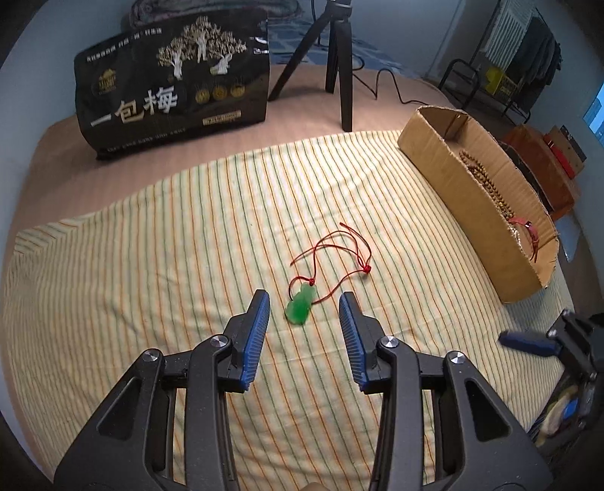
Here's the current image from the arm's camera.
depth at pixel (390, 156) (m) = 0.266
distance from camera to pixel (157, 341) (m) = 0.136
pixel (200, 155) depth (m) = 0.228
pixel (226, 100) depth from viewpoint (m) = 0.219
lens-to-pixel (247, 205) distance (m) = 0.202
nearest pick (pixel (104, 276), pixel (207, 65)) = pixel (104, 276)
